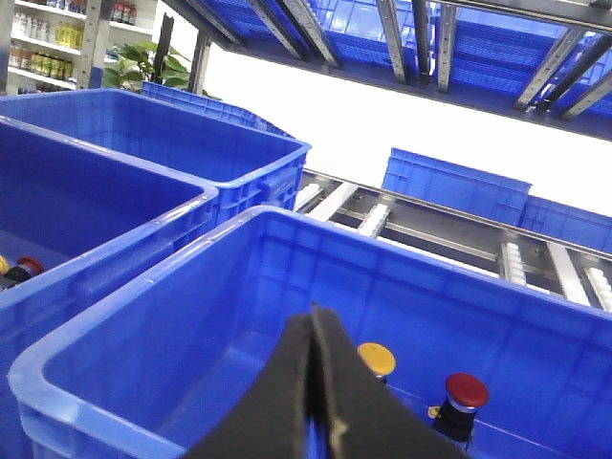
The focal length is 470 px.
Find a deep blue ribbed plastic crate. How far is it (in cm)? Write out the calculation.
Position in the image: (481, 193)
Edges: (387, 169), (524, 205)
Size in pixels = √((524 - 387)² + (205 - 169)²) = 142 px
Actual size ≈ 35.4 cm
Distance = focal length × actual size / size in pixels = 470 × 35.4 / 142 = 117.2 cm
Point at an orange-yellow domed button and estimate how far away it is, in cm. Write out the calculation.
Position in the image: (375, 354)
Edges: (364, 343), (392, 371)
Size in pixels = √((392 - 364)² + (371 - 343)²) = 40 px
Actual size ≈ 3.4 cm
Distance = focal length × actual size / size in pixels = 470 × 3.4 / 40 = 40.0 cm
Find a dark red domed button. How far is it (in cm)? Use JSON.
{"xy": [469, 391], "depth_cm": 40.9}
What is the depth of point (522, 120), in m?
1.439
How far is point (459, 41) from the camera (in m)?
1.253
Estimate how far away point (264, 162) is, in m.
0.799
